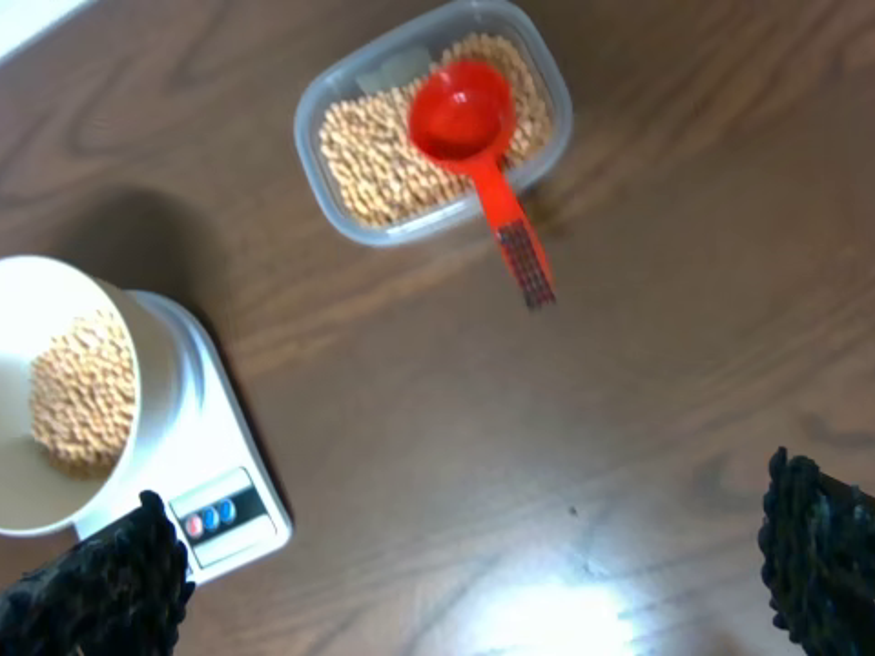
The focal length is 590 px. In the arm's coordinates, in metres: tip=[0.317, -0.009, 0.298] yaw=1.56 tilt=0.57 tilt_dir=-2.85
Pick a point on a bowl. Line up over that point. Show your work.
Bowl: at (13, 303)
Going straight down, the gripper lands at: (541, 430)
Error right in the picture ≈ -0.343 m
Error up in the picture ≈ 0.082 m
Picture right, in the arm's axes = (cos(yaw), sin(yaw)) = (cos(1.56), sin(1.56)) = (0.011, 1.000)
Picture up, in the arm's axes = (-sin(yaw), cos(yaw)) = (-1.000, 0.011)
Move = error right × picture right + error up × picture up = -0.343 × (0.011, 1.000) + 0.082 × (-1.000, 0.011) = (-0.086, -0.342) m
New position = tip + move = (0.317, -0.009) + (-0.086, -0.342) = (0.231, -0.351) m
Distance to move = √((-0.086)² + (-0.342)²) = 0.353 m
Lined up to begin with (within 0.02 m)? 0.353 ≥ 0.02, so no
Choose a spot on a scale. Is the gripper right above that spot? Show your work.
Scale: at (199, 465)
Going straight down, the gripper lands at: (541, 430)
Error right in the picture ≈ -0.237 m
Error up in the picture ≈ -0.028 m
Picture right, in the arm's axes = (cos(yaw), sin(yaw)) = (cos(1.56), sin(1.56)) = (0.011, 1.000)
Picture up, in the arm's axes = (-sin(yaw), cos(yaw)) = (-1.000, 0.011)
Move = error right × picture right + error up × picture up = -0.237 × (0.011, 1.000) + (-0.028) × (-1.000, 0.011) = (0.025, -0.237) m
New position = tip + move = (0.317, -0.009) + (0.025, -0.237) = (0.342, -0.246) m
Distance to move = √(0.025² + (-0.237)²) = 0.238 m
Lined up (within 0.02 m)? 0.238 ≥ 0.02, so no
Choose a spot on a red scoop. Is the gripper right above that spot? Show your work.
Red scoop: at (463, 106)
Going straight down, the gripper lands at: (541, 430)
Error right in the picture ≈ -0.041 m
Error up in the picture ≈ 0.199 m
Picture right, in the arm's axes = (cos(yaw), sin(yaw)) = (cos(1.56), sin(1.56)) = (0.011, 1.000)
Picture up, in the arm's axes = (-sin(yaw), cos(yaw)) = (-1.000, 0.011)
Move = error right × picture right + error up × picture up = -0.041 × (0.011, 1.000) + 0.199 × (-1.000, 0.011) = (-0.199, -0.039) m
New position = tip + move = (0.317, -0.009) + (-0.199, -0.039) = (0.118, -0.048) m
Distance to move = √((-0.199)² + (-0.039)²) = 0.203 m
Lined up (within 0.02 m)? 0.203 ≥ 0.02, so no
